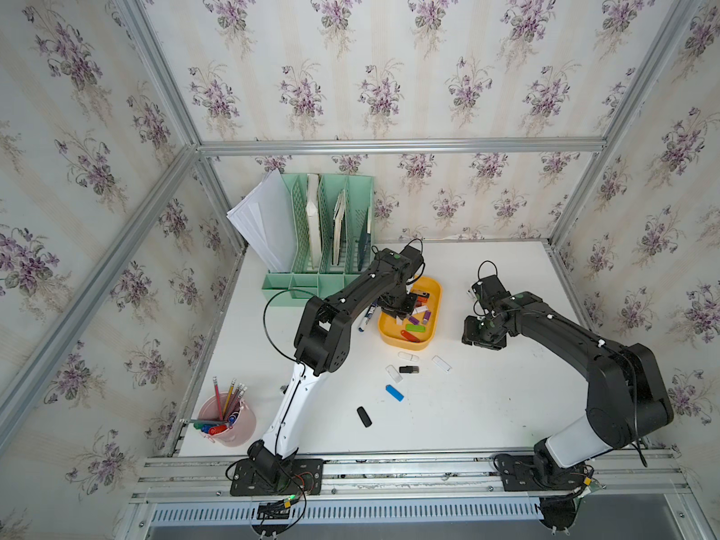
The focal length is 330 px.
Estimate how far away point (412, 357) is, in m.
0.933
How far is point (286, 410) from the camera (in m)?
0.631
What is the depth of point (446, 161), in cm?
104.7
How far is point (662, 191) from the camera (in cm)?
82.0
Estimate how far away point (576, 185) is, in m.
1.094
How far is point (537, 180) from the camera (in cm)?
109.6
